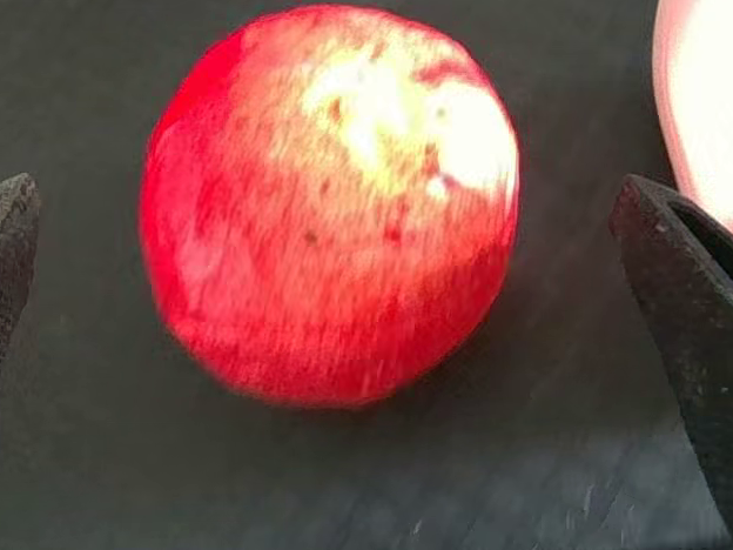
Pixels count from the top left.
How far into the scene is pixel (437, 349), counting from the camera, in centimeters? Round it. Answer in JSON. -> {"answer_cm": 15}
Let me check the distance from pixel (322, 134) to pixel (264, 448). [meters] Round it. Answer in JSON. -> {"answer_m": 0.10}
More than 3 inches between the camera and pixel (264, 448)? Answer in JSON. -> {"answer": true}
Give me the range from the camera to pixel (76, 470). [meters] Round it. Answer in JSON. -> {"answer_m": 0.21}
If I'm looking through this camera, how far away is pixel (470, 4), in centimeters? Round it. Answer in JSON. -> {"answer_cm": 22}
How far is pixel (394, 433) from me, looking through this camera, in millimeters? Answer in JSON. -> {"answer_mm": 191}
